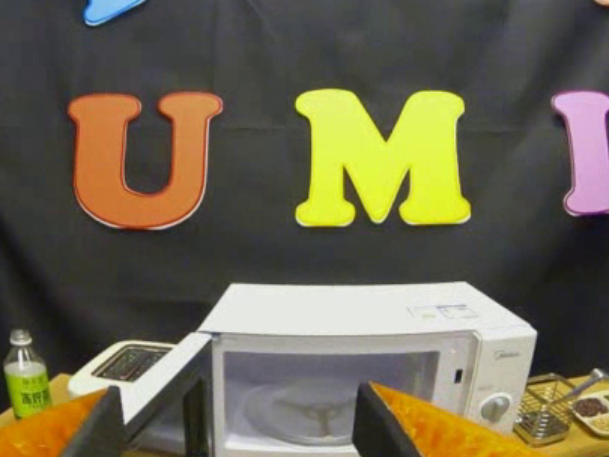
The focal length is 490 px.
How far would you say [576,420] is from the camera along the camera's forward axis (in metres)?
0.638

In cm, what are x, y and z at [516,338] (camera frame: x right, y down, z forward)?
(24.2, 14.7, 50.0)

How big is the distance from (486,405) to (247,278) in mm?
523

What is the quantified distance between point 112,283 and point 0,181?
0.348 metres

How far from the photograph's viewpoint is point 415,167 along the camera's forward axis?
89.7 centimetres

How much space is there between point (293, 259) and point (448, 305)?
1.111 ft

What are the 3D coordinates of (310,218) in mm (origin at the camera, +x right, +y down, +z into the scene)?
(12, -20, 896)

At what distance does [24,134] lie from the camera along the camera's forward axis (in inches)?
33.88

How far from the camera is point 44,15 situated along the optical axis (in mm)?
843

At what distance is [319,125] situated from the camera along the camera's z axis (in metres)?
0.894

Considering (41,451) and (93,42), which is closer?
(41,451)

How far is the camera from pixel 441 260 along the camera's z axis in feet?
2.954

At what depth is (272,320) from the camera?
0.593 metres

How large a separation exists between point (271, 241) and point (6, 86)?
68.4cm

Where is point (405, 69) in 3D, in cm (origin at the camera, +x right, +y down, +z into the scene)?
(20.7, -35.2, 89.3)

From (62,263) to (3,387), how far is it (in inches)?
17.24

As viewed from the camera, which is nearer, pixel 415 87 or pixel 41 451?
pixel 41 451

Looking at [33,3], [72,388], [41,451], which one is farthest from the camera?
[33,3]

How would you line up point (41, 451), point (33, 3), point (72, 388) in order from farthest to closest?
1. point (33, 3)
2. point (72, 388)
3. point (41, 451)

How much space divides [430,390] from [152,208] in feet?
2.036

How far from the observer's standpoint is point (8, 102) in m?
0.850

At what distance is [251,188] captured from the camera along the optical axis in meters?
0.892

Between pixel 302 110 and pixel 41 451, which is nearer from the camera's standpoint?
pixel 41 451
